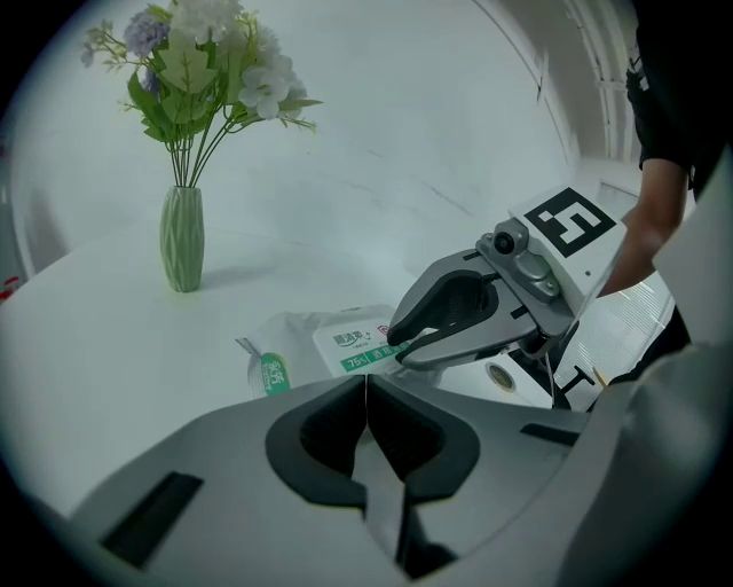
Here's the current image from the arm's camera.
**Is the pack at pixel (331, 343) further back in the scene than the point at (412, 259)?**
no

**depth of the point at (323, 164)
Answer in a sentence.**
The point at (323, 164) lies at roughly 16.2 inches from the camera.

**Compare the point at (283, 220) with the point at (415, 298): which one is closer to the camera? Answer in a sentence.**
Weighing the point at (283, 220) against the point at (415, 298) for camera distance, the nearer is the point at (415, 298).

**Can you tell how far the point at (381, 231) is from the camera? Answer in a sentence.**
From the viewpoint of this photo, the point at (381, 231) is 23.0 inches away.

**Going by depth from the camera, is the point at (213, 302) the nearer one relative to the point at (341, 167)?**
yes

**Estimate how far the pack at pixel (331, 343) lies from the point at (381, 231) in the physical scene. Answer in a sentence.**
A string stretched from the point at (381, 231) to the pack at pixel (331, 343) would measure 20.5 inches.

**In the actual world, the point at (283, 220) is how far from the point at (412, 259)? Answer in a sentence.**
In the real scene, the point at (283, 220) and the point at (412, 259) are separated by 19.8 inches, point to point.

